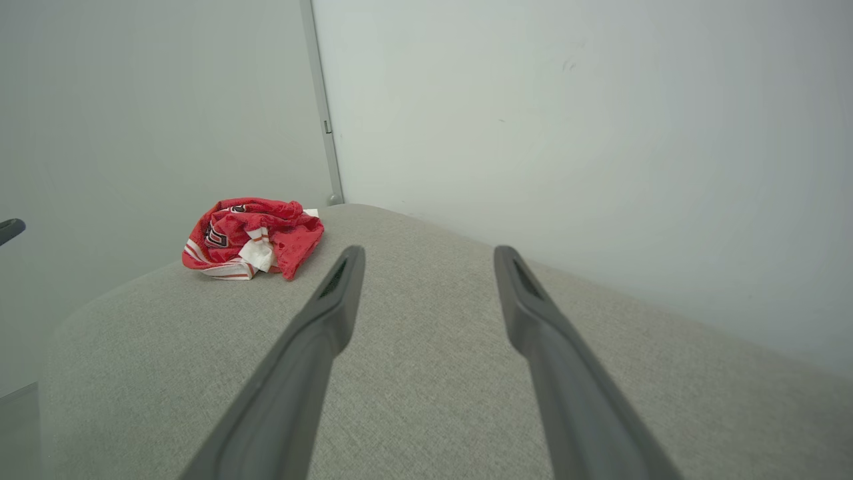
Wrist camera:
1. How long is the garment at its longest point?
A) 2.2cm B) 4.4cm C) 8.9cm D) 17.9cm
D
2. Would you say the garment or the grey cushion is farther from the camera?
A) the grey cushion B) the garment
B
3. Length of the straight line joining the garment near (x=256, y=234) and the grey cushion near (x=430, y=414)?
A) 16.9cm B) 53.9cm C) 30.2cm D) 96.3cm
C
